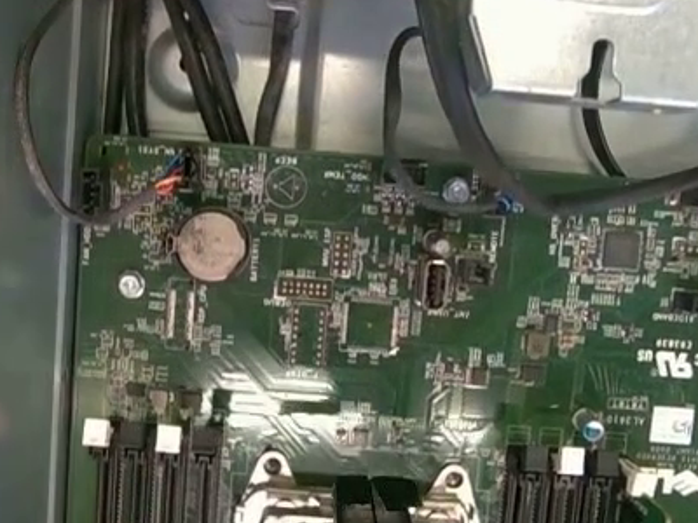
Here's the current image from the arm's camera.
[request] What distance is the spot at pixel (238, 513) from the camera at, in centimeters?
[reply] I'd estimate 21.3 centimeters.
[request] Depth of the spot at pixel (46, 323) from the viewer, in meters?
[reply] 0.194 meters, roughly.
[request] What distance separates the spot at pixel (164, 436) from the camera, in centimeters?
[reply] Somewhere near 19.5 centimeters.
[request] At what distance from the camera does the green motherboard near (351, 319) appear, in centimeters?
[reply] Close to 21.3 centimeters.
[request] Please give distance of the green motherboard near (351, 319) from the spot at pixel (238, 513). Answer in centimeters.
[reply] Somewhere around 6.9 centimeters.
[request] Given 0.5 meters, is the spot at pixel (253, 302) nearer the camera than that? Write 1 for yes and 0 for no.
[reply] 1
